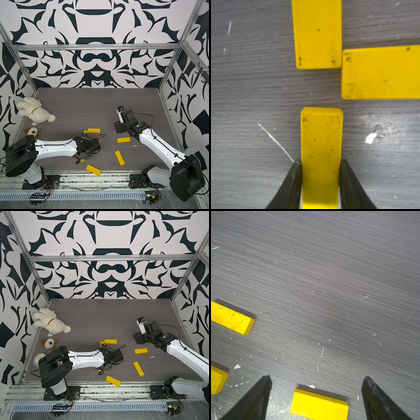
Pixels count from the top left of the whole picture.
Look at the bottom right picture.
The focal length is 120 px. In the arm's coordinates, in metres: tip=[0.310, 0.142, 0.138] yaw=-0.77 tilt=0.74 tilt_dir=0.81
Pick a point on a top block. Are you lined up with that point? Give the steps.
Top block: pixel (226, 317)
Where the gripper would land if it went straight down: (322, 363)
Offset right in the picture ≈ -0.175 m
Offset up in the picture ≈ 0.073 m
Picture right, in the arm's axes = (cos(yaw), sin(yaw)) = (cos(-0.77), sin(-0.77)) = (0.718, -0.696)
Picture up, in the arm's axes = (-sin(yaw), cos(yaw)) = (0.696, 0.718)
Move = offset right * picture right + offset up * picture up = -0.175 * (0.718, -0.696) + 0.073 * (0.696, 0.718) = (-0.075, 0.174) m
Target = tip + move = (0.310, 0.142) + (-0.075, 0.174) = (0.235, 0.316) m
Length of the move = sqrt((-0.075)^2 + 0.174^2) = 0.189 m
Lined up (within 0.02 m)? 0.189 >= 0.02, so no
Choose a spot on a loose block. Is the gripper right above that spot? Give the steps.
Loose block: pixel (319, 405)
Where the gripper would land if it went straight down: (322, 363)
Offset right in the picture ≈ -0.004 m
Offset up in the picture ≈ -0.056 m
Picture right, in the arm's axes = (cos(yaw), sin(yaw)) = (cos(-0.77), sin(-0.77)) = (0.718, -0.696)
Picture up, in the arm's axes = (-sin(yaw), cos(yaw)) = (0.696, 0.718)
Move = offset right * picture right + offset up * picture up = -0.004 * (0.718, -0.696) + (-0.056) * (0.696, 0.718) = (-0.042, -0.037) m
Target = tip + move = (0.310, 0.142) + (-0.042, -0.037) = (0.268, 0.105) m
Length of the move = sqrt((-0.042)^2 + (-0.037)^2) = 0.056 m
Lined up (within 0.02 m)? 0.056 >= 0.02, so no
